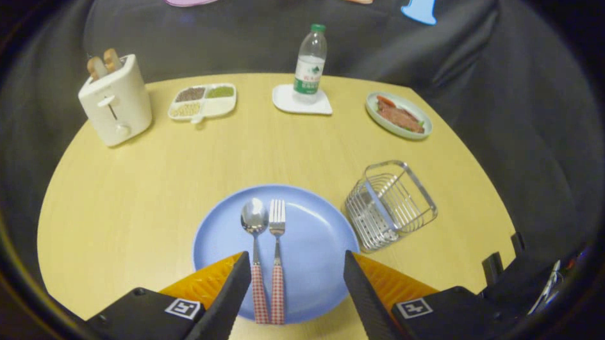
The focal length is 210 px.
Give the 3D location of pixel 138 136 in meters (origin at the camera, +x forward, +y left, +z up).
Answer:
(0.357, 0.365, 0.089)

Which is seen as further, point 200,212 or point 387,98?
point 387,98

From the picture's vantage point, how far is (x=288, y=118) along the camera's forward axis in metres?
0.460

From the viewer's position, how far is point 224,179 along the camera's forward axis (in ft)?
1.072

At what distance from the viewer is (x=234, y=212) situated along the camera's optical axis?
0.279m

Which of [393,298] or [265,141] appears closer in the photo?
[393,298]

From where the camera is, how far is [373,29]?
21.41 inches

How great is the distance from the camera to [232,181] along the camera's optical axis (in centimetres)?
32.7

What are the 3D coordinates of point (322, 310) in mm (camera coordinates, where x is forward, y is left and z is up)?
(182, -22, -179)

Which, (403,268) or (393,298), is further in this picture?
(403,268)

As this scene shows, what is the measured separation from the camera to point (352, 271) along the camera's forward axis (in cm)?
12.3

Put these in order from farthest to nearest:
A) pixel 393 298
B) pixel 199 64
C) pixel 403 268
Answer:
pixel 199 64 → pixel 403 268 → pixel 393 298

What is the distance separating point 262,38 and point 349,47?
0.299m

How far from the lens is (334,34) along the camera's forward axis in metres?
0.559

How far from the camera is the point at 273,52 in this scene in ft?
1.930

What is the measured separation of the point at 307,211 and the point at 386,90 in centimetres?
63.1

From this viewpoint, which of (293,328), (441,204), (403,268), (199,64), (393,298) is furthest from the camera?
(199,64)

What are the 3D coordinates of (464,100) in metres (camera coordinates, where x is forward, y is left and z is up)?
(0.732, -0.772, 0.386)

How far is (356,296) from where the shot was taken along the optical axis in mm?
104

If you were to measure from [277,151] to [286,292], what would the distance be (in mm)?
273

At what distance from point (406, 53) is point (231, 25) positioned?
0.642 m

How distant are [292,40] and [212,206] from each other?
0.619 m

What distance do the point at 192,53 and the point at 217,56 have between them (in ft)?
0.301
